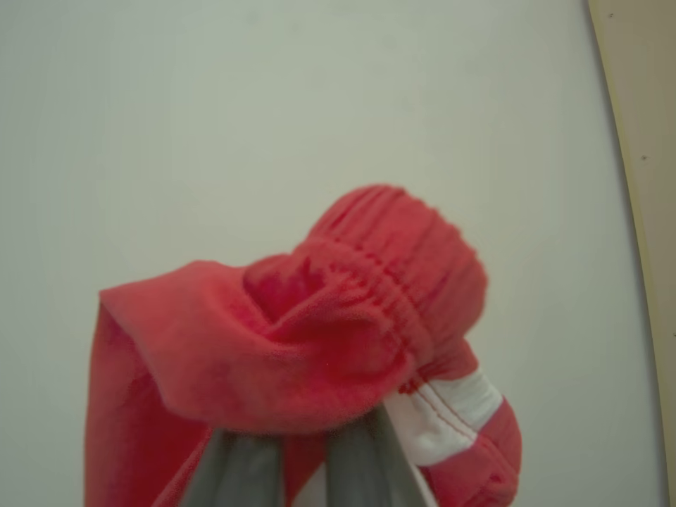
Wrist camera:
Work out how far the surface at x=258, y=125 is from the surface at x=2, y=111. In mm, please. 274
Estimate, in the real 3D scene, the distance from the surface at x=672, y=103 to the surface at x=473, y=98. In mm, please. 391
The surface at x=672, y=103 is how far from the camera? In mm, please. 667
